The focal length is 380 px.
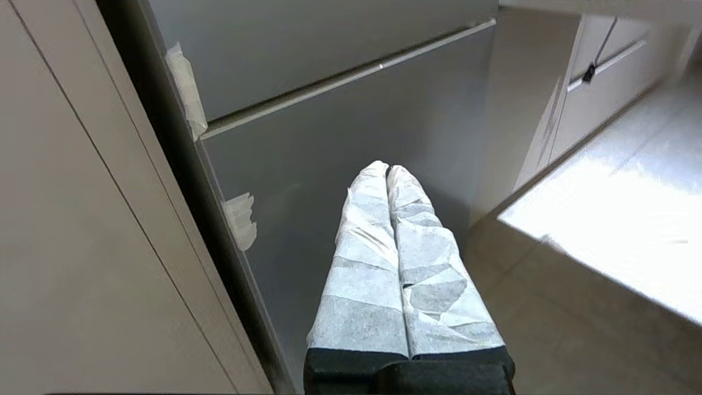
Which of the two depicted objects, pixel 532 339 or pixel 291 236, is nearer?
pixel 291 236

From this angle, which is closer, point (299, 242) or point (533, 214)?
point (299, 242)

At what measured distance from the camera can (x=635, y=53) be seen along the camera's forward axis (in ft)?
5.284

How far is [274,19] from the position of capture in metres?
0.450

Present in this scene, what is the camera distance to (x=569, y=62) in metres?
1.228

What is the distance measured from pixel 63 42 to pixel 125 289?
1.142 ft

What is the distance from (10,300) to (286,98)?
430 mm

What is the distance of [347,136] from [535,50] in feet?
2.439

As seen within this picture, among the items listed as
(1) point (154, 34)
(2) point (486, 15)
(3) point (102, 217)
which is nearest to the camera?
(1) point (154, 34)

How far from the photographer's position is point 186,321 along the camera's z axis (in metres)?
0.676

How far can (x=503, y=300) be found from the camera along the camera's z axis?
3.836ft

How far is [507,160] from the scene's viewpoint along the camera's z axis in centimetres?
126.1

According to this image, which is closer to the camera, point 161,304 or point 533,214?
point 161,304

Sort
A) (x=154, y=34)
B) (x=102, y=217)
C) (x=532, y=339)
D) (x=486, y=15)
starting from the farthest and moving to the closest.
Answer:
(x=532, y=339) > (x=486, y=15) > (x=102, y=217) > (x=154, y=34)

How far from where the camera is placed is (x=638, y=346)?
102.1cm

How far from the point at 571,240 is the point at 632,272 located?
0.650 ft

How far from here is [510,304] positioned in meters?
1.157

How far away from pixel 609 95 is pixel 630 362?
114.7 centimetres

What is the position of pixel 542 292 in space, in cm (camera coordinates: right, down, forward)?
(59.0, 29.3, 118.6)

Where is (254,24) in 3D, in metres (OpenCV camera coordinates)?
(-0.111, -0.197, 0.438)

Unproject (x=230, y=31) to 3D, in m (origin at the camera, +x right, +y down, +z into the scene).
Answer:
(-0.134, -0.183, 0.424)

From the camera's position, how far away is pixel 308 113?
54.3 cm

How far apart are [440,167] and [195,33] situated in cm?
57.2
